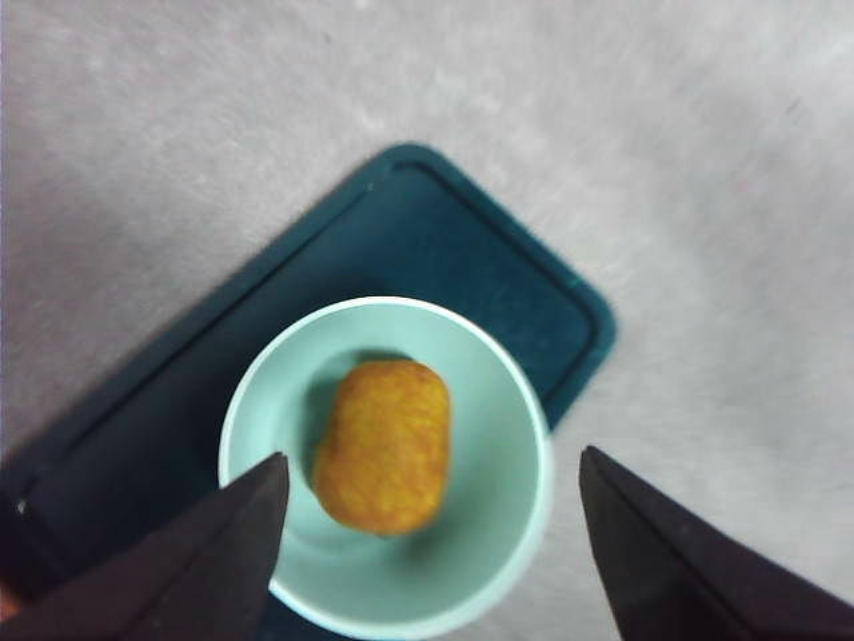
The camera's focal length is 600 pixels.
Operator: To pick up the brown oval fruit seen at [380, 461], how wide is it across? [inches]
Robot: 2.0 in
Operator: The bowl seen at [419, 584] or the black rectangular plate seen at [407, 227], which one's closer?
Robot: the bowl
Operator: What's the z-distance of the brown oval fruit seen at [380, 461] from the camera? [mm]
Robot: 236 mm
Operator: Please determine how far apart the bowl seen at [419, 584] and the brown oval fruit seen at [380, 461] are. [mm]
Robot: 48 mm
